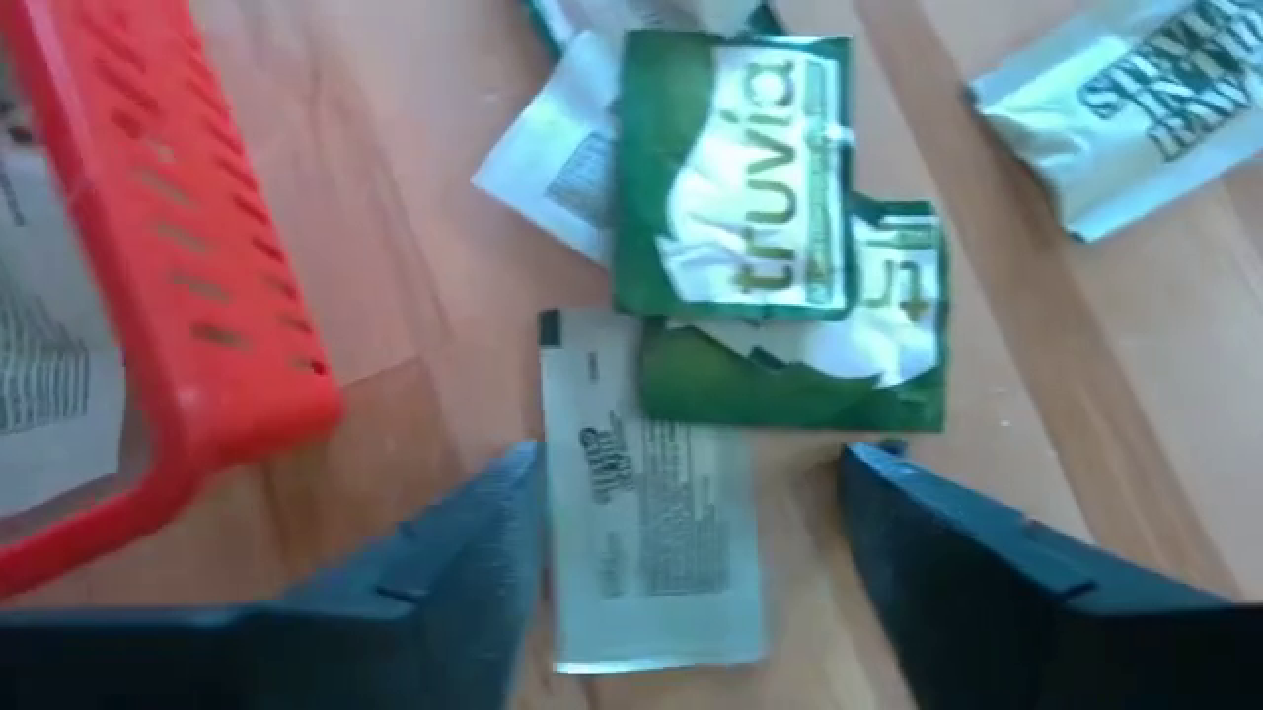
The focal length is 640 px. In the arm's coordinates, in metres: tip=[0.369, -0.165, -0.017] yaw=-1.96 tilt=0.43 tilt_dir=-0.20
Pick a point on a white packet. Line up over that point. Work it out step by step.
White packet: pixel (1125, 99)
Spot straight below the gripper: (701, 465)
Gap right in the picture ≈ 0.064 m
Gap up in the picture ≈ 0.058 m
Picture right, in the arm's axes = (cos(yaw), sin(yaw)) = (cos(-1.96), sin(-1.96)) = (-0.379, -0.925)
Picture up, in the arm's axes = (-sin(yaw), cos(yaw)) = (0.925, -0.379)
Move = gap right × picture right + gap up × picture up = 0.064 × (-0.379, -0.925) + 0.058 × (0.925, -0.379) = (0.029, -0.081) m
New position = tip + move = (0.369, -0.165) + (0.029, -0.081) = (0.398, -0.246) m
Length of the move = √(0.029² + (-0.081)²) = 0.086 m
Already lined up (within 0.02 m)? 0.086 ≥ 0.02, so no
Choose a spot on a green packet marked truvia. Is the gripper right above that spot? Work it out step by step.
Green packet marked truvia: pixel (735, 176)
Spot straight below the gripper: (701, 465)
Gap right in the picture ≈ 0.004 m
Gap up in the picture ≈ 0.045 m
Picture right, in the arm's axes = (cos(yaw), sin(yaw)) = (cos(-1.96), sin(-1.96)) = (-0.379, -0.925)
Picture up, in the arm's axes = (-sin(yaw), cos(yaw)) = (0.925, -0.379)
Move = gap right × picture right + gap up × picture up = 0.004 × (-0.379, -0.925) + 0.045 × (0.925, -0.379) = (0.040, -0.021) m
New position = tip + move = (0.369, -0.165) + (0.040, -0.021) = (0.409, -0.186) m
Length of the move = √(0.040² + (-0.021)²) = 0.045 m
Lined up (within 0.02 m)? 0.045 ≥ 0.02, so no
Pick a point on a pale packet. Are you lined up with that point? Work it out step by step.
Pale packet: pixel (652, 517)
Spot straight below the gripper: (701, 465)
Gap right in the picture ≈ -0.008 m
Gap up in the picture ≈ -0.007 m
Picture right, in the arm's axes = (cos(yaw), sin(yaw)) = (cos(-1.96), sin(-1.96)) = (-0.379, -0.925)
Picture up, in the arm's axes = (-sin(yaw), cos(yaw)) = (0.925, -0.379)
Move = gap right × picture right + gap up × picture up = -0.008 × (-0.379, -0.925) + (-0.007) × (0.925, -0.379) = (-0.003, 0.010) m
New position = tip + move = (0.369, -0.165) + (-0.003, 0.010) = (0.366, -0.155) m
Length of the move = √((-0.003)² + 0.010²) = 0.010 m
Lined up (within 0.02 m)? 0.010 < 0.02, so yes
